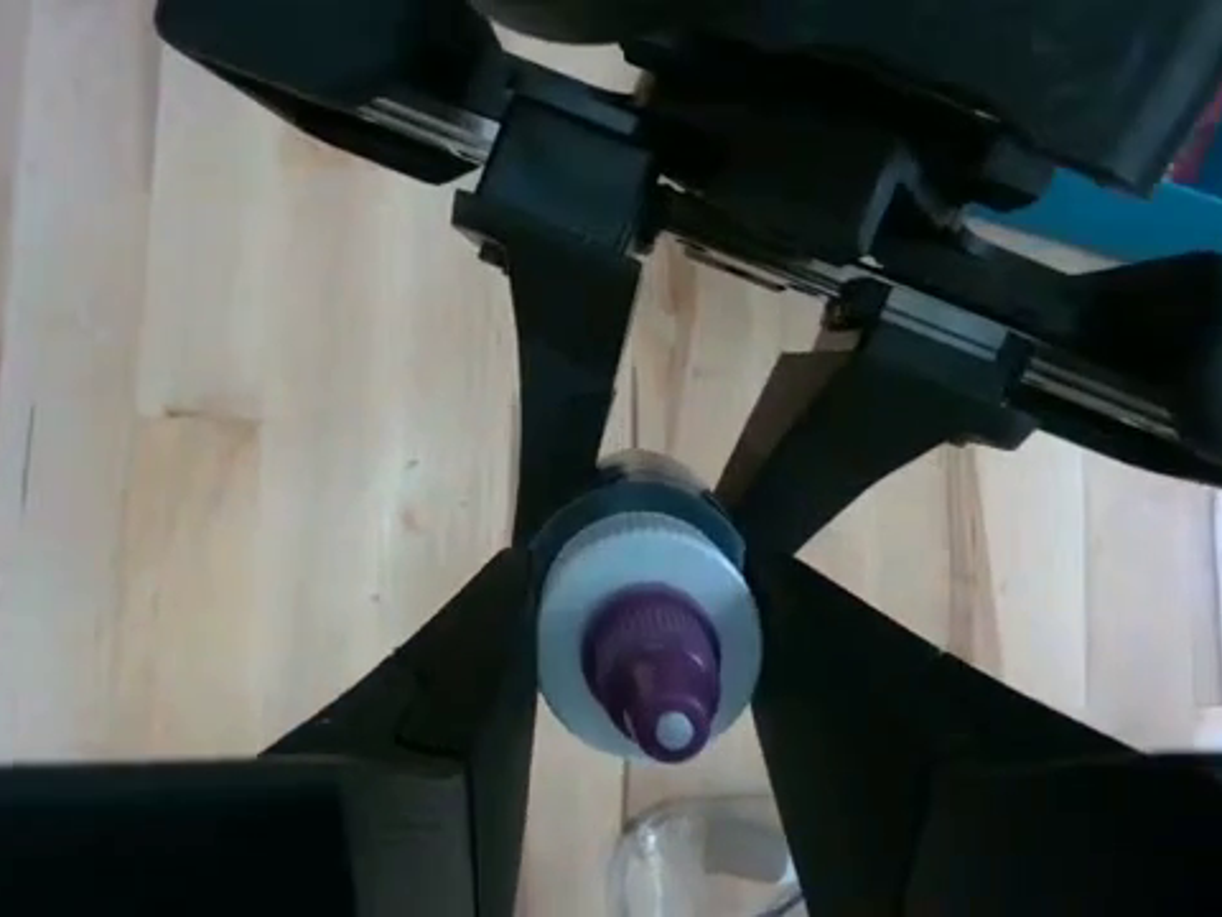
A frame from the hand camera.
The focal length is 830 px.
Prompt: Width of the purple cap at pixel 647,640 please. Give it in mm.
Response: ~17 millimeters

